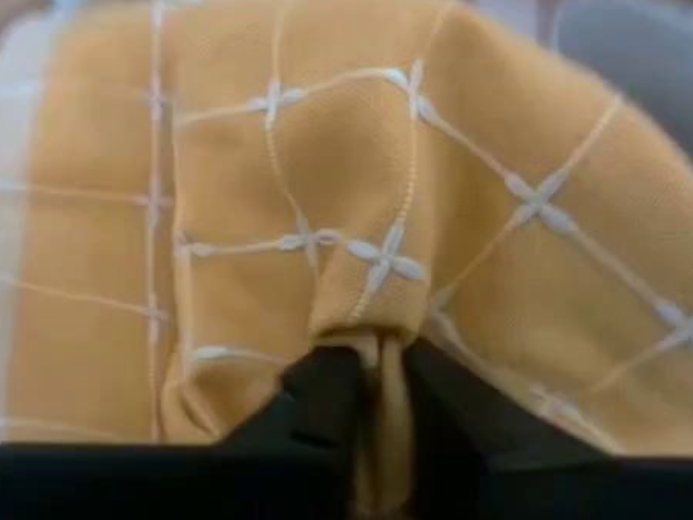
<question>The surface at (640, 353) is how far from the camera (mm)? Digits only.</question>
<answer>111</answer>
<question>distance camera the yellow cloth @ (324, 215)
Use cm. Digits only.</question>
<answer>11.0</answer>
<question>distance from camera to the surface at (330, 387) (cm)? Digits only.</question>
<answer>7.5</answer>
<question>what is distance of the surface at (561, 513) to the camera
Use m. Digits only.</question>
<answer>0.040</answer>
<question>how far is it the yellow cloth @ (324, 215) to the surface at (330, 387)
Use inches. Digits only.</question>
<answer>1.8</answer>
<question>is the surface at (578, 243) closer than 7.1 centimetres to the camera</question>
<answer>no</answer>
